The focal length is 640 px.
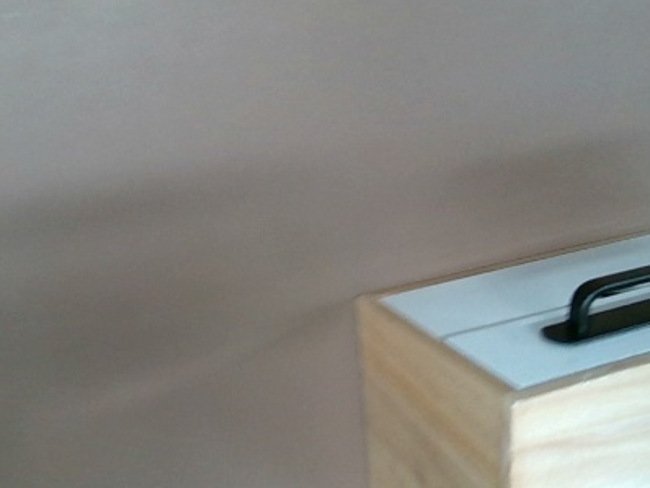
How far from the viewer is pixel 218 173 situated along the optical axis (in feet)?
1.553

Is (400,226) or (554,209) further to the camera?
(554,209)

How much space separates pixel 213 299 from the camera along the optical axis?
49.3 cm

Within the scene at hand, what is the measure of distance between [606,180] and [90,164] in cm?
45.9

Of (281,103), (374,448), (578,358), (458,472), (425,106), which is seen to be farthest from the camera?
(374,448)

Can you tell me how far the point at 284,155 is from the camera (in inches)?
19.33

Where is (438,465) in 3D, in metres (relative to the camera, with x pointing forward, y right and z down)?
(0.461, 0.082, 0.162)

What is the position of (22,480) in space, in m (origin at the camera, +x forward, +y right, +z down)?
(0.463, -0.239, 0.187)

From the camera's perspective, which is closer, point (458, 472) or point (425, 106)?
point (458, 472)

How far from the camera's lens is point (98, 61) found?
1.389 feet

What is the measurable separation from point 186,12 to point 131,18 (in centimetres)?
3.9

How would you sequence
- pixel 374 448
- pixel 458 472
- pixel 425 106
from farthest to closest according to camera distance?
pixel 374 448
pixel 425 106
pixel 458 472

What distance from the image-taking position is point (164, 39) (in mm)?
437

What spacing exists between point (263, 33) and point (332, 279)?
0.200 meters

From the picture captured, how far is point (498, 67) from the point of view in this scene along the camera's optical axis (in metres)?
0.545

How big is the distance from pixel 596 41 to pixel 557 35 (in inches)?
1.62

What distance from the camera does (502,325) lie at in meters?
0.469

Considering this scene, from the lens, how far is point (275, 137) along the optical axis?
1.590 feet

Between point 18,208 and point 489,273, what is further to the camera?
point 489,273

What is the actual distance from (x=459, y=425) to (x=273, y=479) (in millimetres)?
206

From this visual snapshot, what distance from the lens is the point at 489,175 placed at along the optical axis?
56.6 cm

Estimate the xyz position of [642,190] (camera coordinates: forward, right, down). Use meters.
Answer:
(0.636, 0.296, -0.049)

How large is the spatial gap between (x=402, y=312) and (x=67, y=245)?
0.262 metres
